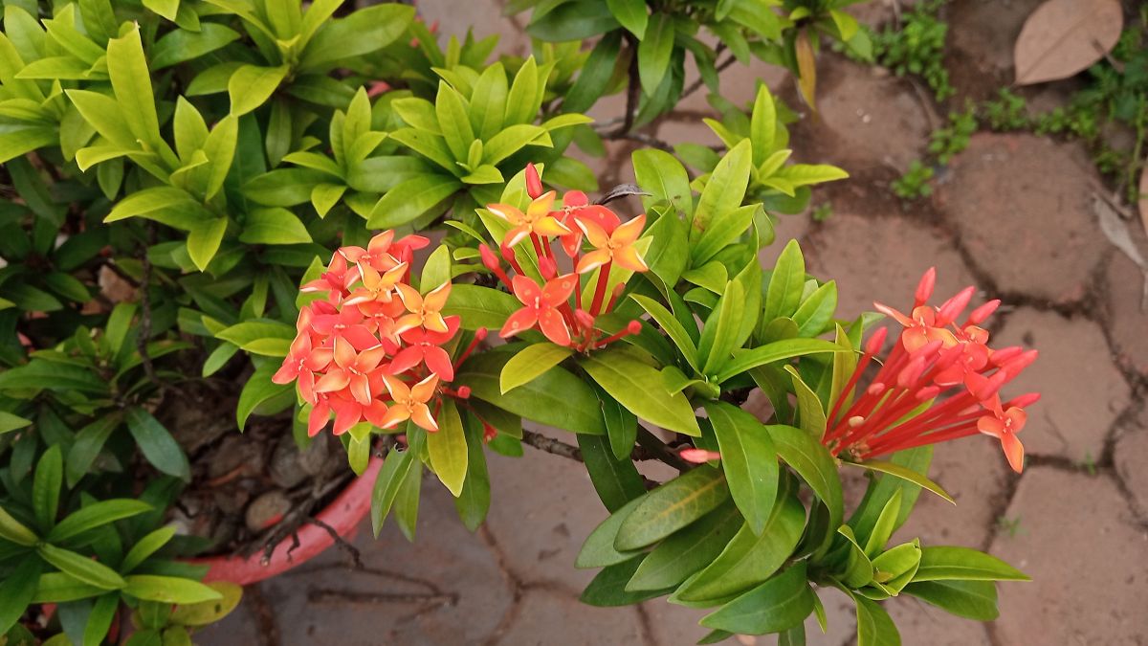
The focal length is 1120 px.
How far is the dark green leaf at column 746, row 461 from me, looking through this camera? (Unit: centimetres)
49.1 centimeters
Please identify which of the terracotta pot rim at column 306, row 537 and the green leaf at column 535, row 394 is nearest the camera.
the green leaf
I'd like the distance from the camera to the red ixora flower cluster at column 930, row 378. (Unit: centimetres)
50.3 centimeters
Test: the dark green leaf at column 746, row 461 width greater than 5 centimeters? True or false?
false
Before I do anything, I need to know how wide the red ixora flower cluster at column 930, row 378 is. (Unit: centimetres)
9.4 centimeters
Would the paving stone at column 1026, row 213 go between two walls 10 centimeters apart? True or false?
false
